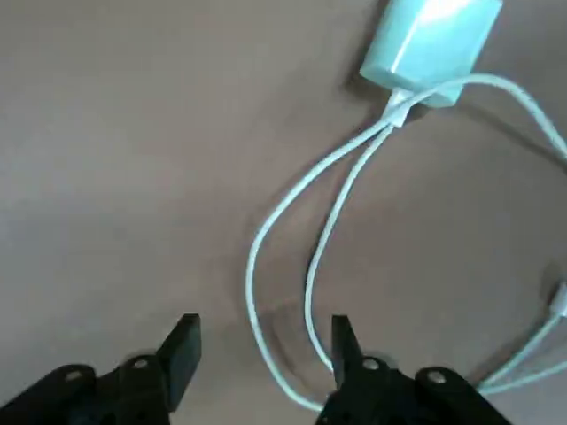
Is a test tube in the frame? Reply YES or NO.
NO
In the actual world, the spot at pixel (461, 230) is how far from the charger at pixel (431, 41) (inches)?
around 3.9 inches
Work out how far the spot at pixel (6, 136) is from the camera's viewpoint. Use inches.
around 6.3 inches
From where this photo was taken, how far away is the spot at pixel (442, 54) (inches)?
around 5.6 inches
